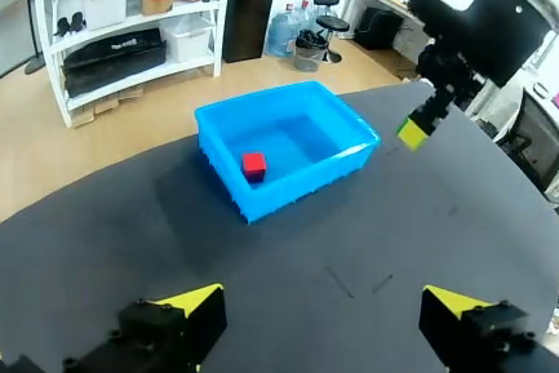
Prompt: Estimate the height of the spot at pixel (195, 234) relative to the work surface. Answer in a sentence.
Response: Its height is 0.0 cm.

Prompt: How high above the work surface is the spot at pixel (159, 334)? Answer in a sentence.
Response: It's 22.4 cm up.

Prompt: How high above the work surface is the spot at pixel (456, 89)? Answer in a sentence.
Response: Its height is 24.4 cm.

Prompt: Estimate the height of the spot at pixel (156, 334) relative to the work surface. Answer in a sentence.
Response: It's 22.3 cm up.

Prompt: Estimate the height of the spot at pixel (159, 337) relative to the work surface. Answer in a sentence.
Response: Its height is 22.3 cm.

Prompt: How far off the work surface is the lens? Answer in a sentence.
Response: The camera is at 30.6 cm.

